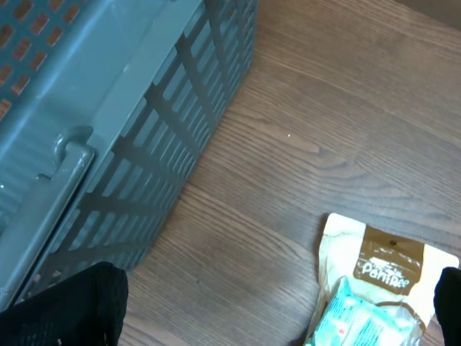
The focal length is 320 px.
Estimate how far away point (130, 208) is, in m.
0.271
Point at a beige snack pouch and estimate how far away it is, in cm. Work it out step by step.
Position in the image: (387, 267)
Opposite edges: (319, 278), (431, 315)
Apparent span = √((431 − 319)² + (315 − 278)²) = 118 px
True span ≈ 12.8 cm
Distance from the camera = focal length × true span ÷ apparent span = 320 × 12.8 ÷ 118 = 34.7 cm
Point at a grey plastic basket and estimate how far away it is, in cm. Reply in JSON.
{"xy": [102, 71], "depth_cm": 42.7}
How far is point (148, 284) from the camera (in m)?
0.387
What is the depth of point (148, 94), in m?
0.201
